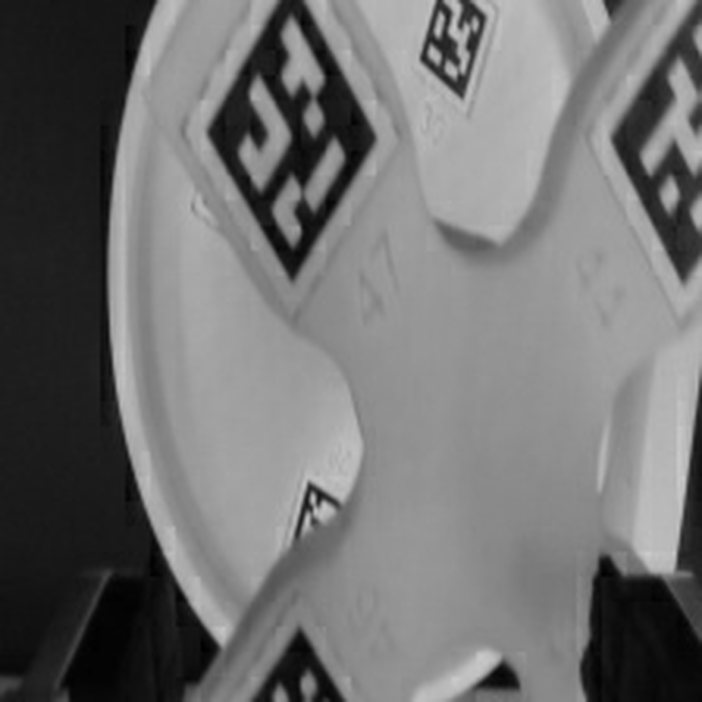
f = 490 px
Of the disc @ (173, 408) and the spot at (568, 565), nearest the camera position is the spot at (568, 565).
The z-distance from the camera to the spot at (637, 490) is 20.8 centimetres.
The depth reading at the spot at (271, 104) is 8.1 centimetres.
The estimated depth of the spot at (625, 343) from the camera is 8.7 centimetres.
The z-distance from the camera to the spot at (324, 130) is 8.2 centimetres.
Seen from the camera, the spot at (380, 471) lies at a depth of 9.1 centimetres.
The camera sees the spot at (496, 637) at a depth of 9.5 centimetres.
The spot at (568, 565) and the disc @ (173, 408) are 15.2 centimetres apart.
